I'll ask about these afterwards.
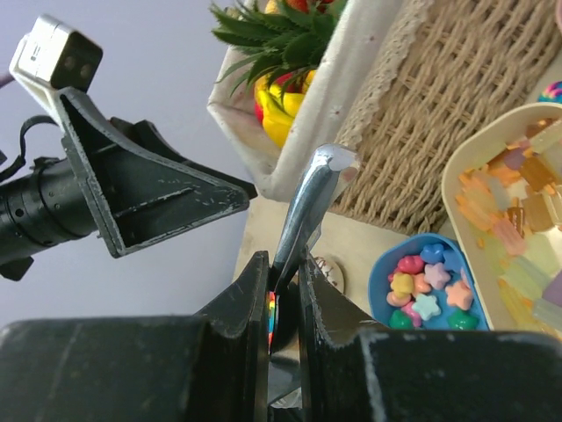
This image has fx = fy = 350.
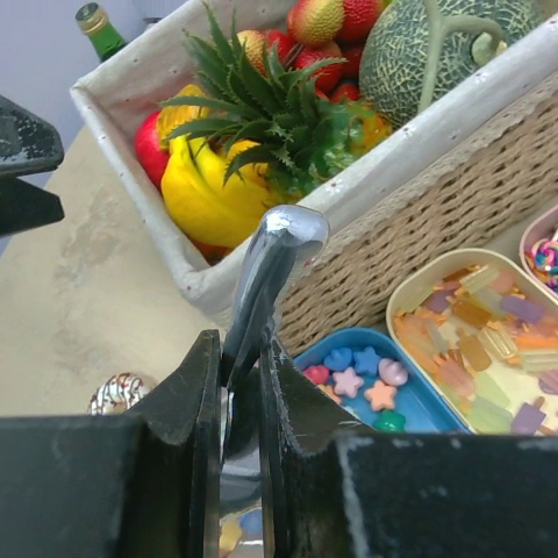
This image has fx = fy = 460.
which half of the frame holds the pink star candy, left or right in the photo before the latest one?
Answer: Right.
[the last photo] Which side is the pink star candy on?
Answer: Right.
